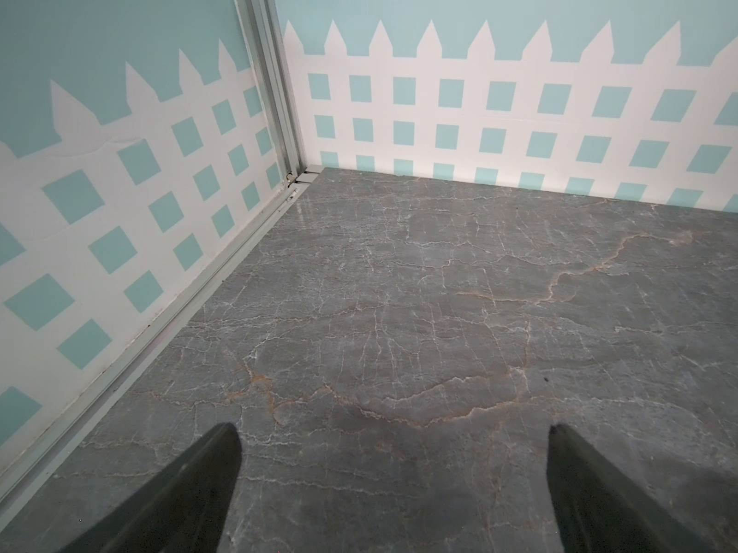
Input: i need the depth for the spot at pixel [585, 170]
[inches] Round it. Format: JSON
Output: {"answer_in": 15}
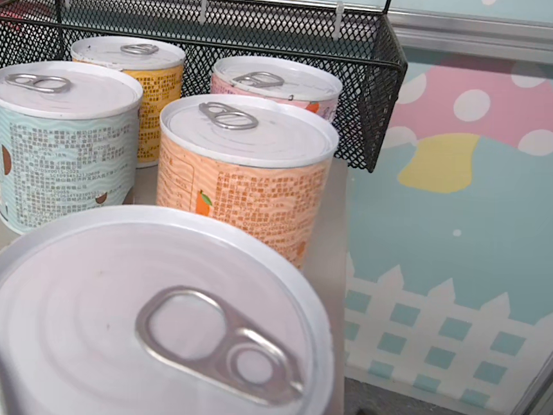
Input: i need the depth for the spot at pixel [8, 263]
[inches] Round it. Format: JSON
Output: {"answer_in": 3}
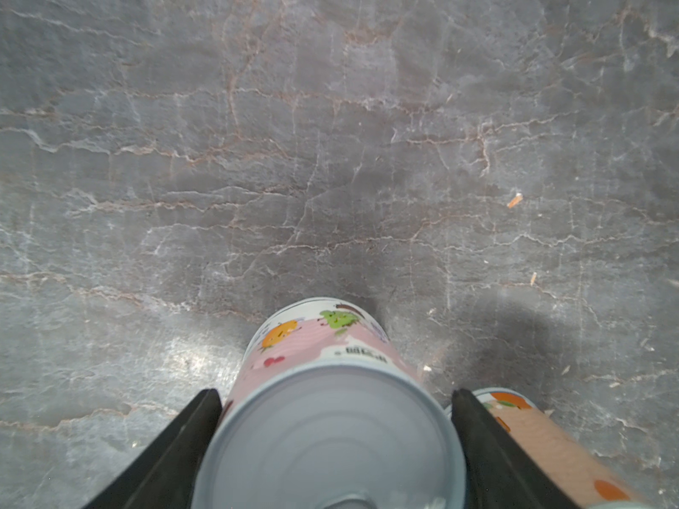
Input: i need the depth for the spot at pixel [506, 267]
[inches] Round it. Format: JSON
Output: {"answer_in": 6}
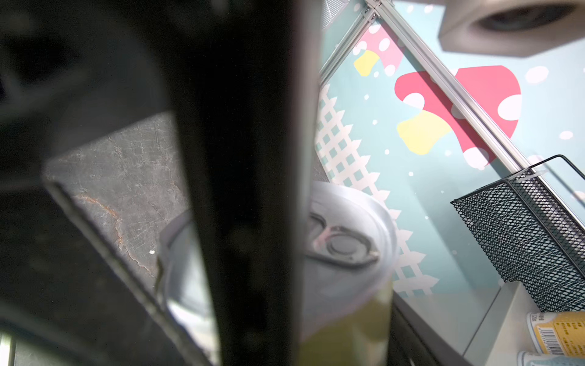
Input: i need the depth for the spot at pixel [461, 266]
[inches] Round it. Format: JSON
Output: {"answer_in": 20}
